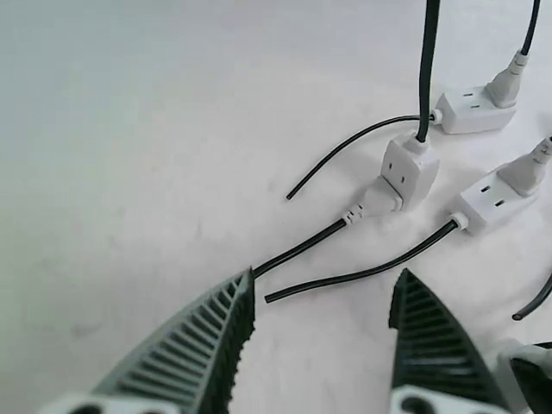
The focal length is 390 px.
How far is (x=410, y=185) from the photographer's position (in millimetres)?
212

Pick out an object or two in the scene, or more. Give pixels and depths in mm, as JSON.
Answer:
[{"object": "socket", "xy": [411, 166], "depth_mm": 204}, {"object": "plug", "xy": [379, 201], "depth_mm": 224}]

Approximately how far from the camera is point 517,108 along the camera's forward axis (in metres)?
0.253

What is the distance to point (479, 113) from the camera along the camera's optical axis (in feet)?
0.805

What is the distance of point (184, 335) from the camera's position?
0.098 meters

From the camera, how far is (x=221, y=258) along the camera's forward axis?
0.704 ft

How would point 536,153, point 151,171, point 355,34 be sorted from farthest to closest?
1. point 355,34
2. point 151,171
3. point 536,153

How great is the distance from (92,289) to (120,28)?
187 mm

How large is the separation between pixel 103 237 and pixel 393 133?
0.184m

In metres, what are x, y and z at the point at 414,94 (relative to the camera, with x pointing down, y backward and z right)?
(-0.071, -0.257, 0.096)

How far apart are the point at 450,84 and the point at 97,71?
23.7cm

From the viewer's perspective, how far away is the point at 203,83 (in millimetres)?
263

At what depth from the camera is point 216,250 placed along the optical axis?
216 millimetres

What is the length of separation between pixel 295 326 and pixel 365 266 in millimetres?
50

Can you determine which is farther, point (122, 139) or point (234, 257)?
point (122, 139)

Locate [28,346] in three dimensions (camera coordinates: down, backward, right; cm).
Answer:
(7.2, -19.6, -11.9)

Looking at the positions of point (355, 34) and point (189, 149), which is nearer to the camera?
point (189, 149)

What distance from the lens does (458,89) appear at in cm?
25.5
